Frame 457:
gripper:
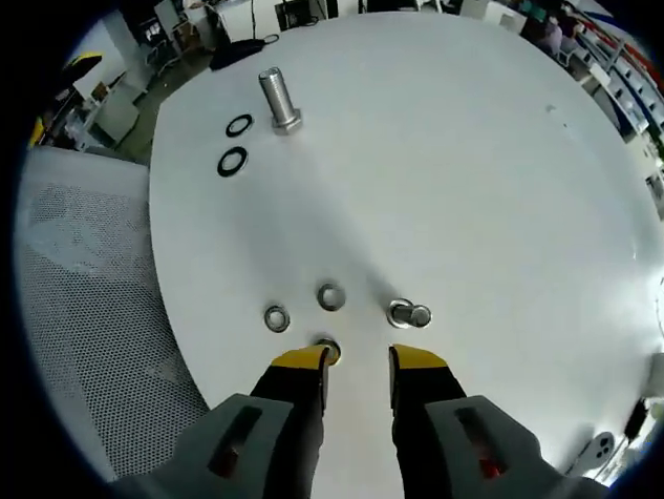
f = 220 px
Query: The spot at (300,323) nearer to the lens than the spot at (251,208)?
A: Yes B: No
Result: A
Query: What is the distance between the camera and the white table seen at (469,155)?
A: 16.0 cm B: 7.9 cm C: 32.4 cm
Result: A
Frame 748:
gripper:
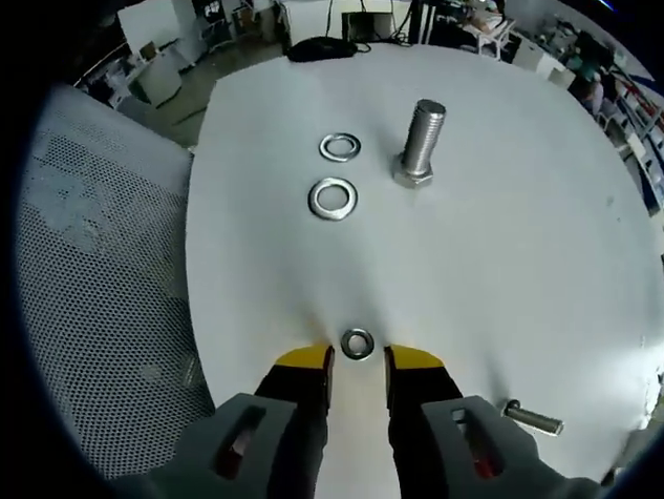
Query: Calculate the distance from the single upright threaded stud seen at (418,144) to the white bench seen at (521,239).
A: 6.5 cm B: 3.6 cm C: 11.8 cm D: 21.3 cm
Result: C
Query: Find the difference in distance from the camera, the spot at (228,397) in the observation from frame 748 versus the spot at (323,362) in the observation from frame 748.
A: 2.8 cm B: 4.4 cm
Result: A
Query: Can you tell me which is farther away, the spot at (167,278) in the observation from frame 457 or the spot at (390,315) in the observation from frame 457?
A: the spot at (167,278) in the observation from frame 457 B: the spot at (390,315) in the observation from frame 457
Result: A
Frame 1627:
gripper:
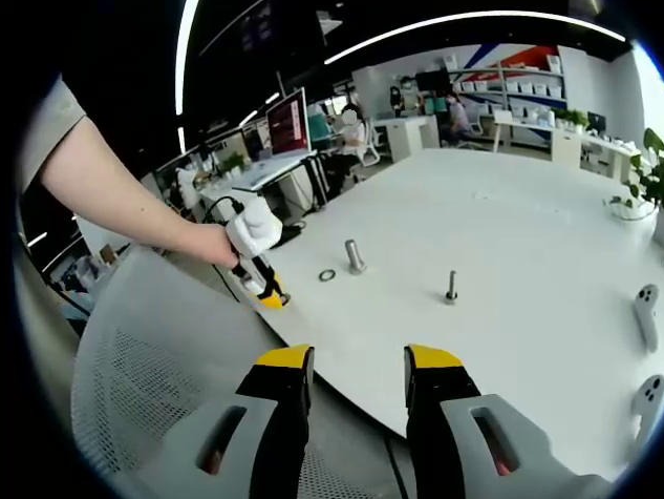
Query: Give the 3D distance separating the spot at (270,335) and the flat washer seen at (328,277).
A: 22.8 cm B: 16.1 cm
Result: B
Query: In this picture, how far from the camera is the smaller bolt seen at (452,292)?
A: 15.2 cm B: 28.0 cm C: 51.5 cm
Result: B
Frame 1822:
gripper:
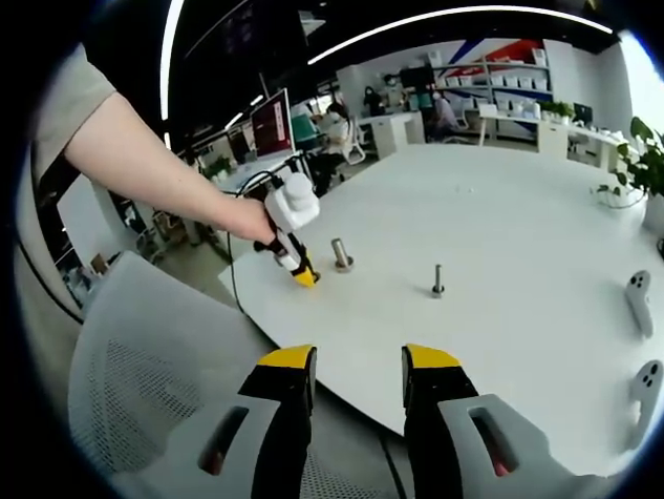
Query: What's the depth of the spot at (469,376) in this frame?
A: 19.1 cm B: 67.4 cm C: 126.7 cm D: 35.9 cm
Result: A
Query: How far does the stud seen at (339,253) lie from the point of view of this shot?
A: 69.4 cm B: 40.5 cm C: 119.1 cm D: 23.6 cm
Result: B
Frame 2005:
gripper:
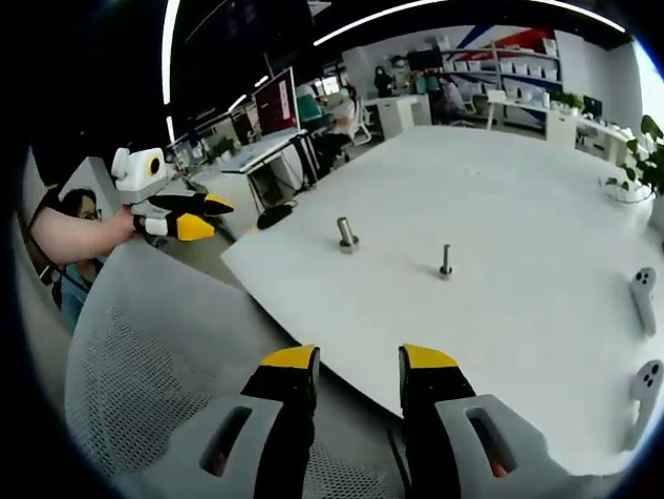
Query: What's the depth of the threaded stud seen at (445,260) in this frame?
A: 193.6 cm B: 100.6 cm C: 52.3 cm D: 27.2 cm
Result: D
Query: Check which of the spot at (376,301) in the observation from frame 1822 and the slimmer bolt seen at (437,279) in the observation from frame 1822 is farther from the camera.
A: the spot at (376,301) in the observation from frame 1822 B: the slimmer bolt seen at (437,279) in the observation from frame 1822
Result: A
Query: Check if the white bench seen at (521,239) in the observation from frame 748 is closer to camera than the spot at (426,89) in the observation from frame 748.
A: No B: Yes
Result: B
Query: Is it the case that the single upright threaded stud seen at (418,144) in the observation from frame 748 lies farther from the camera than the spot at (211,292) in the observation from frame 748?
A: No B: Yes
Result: A
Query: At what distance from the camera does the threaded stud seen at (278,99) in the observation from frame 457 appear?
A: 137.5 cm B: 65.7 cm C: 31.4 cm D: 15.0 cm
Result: D
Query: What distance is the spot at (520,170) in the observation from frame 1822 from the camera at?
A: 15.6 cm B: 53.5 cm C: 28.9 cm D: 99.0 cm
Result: B
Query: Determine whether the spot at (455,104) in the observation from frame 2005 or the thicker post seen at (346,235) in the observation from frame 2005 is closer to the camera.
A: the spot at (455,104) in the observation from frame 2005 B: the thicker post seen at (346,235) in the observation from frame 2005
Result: B
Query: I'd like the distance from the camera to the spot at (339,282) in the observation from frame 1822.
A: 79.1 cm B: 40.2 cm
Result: B
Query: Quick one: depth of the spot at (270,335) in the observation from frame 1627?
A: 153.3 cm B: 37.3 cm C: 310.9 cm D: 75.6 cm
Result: B
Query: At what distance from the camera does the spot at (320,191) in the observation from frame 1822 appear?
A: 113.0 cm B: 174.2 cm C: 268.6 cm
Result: C
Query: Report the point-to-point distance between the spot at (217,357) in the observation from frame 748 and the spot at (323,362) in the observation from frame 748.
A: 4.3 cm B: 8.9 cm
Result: B
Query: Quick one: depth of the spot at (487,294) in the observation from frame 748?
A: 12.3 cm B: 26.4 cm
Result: A
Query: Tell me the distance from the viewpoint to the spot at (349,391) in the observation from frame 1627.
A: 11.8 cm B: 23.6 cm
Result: B
